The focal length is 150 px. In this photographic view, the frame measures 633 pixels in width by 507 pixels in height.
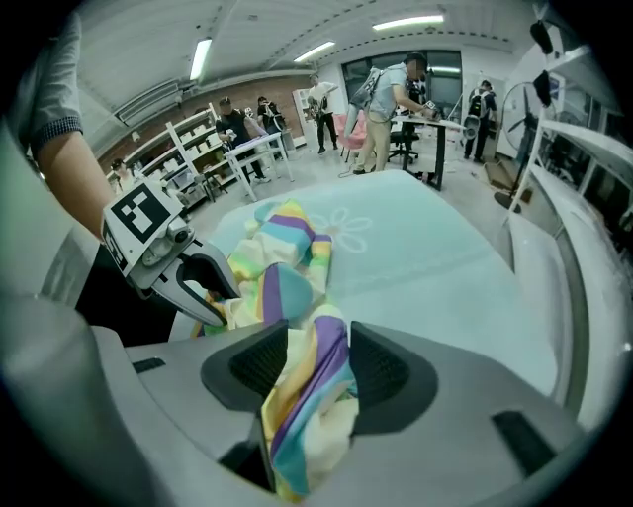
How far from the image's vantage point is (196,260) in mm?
173

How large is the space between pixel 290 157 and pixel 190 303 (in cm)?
436.6

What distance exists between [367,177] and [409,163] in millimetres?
2387

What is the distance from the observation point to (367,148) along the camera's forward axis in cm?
170.4

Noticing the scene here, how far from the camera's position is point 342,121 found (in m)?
2.248

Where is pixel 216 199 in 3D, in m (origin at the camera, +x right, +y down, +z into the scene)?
(-2.249, -1.114, 2.854)

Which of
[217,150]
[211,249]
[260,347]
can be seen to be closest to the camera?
[260,347]

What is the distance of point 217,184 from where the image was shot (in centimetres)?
289.6

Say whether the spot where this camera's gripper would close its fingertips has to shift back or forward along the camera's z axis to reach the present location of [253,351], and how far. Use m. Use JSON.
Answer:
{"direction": "back", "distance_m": 0.046}

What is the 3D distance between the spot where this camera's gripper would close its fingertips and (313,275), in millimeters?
93

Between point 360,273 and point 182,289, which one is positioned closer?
point 182,289

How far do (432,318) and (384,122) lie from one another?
1965 mm

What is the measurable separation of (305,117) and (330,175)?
150.36 inches

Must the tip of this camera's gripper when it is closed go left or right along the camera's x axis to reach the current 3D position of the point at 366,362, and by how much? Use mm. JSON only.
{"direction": "right", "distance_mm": 36}

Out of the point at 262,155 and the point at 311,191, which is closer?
the point at 311,191

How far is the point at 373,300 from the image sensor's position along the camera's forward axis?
0.187 meters

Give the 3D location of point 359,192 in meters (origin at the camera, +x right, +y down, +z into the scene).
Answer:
(0.110, -0.151, 0.373)

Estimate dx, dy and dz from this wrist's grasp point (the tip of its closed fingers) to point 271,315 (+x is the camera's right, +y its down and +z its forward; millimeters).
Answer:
(-45, 21, 50)

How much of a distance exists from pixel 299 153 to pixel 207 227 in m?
3.111

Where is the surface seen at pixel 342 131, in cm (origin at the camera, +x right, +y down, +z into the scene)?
(45.0, -214.0, 226.9)

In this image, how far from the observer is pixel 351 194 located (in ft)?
1.228

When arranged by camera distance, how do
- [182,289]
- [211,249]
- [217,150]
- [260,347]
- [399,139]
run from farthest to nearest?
[217,150] → [399,139] → [211,249] → [182,289] → [260,347]

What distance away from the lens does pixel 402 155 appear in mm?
2185

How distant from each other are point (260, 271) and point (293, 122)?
576.4cm

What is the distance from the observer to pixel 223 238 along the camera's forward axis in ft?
1.236

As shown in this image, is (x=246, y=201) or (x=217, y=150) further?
(x=217, y=150)

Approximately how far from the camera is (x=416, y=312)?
0.161 meters
